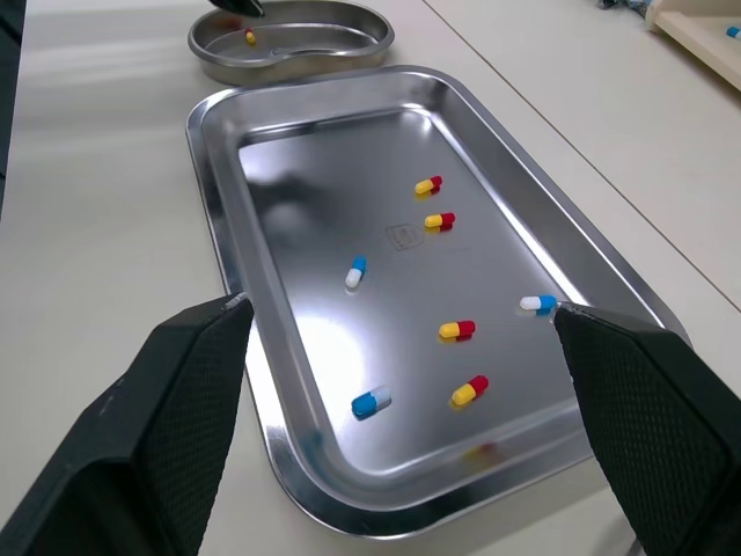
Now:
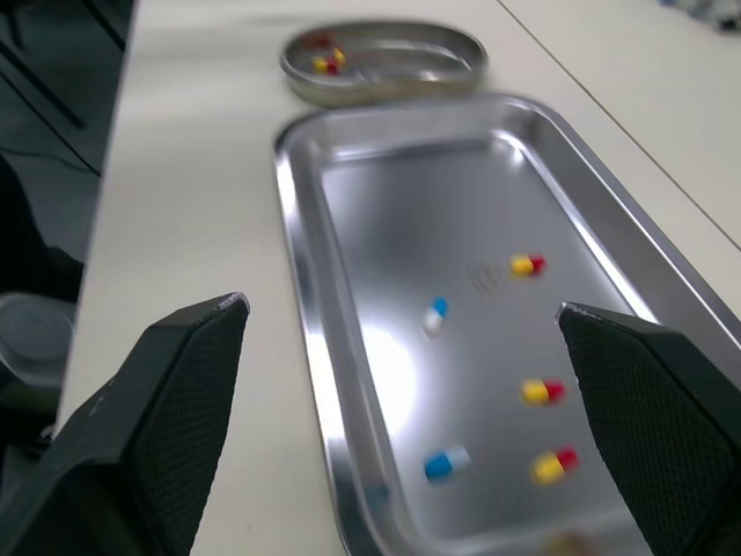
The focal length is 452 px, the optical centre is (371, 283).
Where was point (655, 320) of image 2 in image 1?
[552, 259]
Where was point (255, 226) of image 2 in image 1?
[174, 205]
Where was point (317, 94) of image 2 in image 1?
[229, 74]
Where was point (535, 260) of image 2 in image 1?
[445, 215]
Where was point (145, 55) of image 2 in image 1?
[41, 40]
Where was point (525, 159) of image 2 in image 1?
[433, 126]
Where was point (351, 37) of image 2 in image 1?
[260, 17]
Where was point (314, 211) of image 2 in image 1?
[233, 186]
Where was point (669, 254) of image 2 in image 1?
[559, 199]
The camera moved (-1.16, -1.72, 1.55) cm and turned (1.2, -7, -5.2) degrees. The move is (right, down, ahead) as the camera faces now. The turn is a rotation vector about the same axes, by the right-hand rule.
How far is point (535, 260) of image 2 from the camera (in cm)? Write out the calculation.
Same point in image 1: (445, 215)
Lens distortion: small
Without the rotation = (445, 215) rotated by (-1.2, 7, 5.2) degrees = (508, 233)
Disparity in x = 508 - 535 = -27 px
Pixels from centre = 508 - 371 = 137 px
Depth = (focal length * move right - pixels from centre * move ahead) / disparity = (452 * (-1.16) - 137 * 1.55) / (-27) = (-524.32 - 212.35) / (-27) = -736.67 / (-27) = 27.3 cm
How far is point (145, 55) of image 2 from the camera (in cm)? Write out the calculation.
Same point in image 1: (41, 40)
Lens distortion: small
Without the rotation = (41, 40) rotated by (-1.2, 7, 5.2) degrees = (142, 45)
Disparity in y = 45 - 55 = -10 px
Pixels from centre = 45 - 283 = -238 px
Depth = (focal length * move down - pixels from centre * move ahead) / disparity = (452 * (-1.72) - (-238) * 1.55) / (-10) = (-777.44 - (-368.9)) / (-10) = -408.54 / (-10) = 40.9 cm
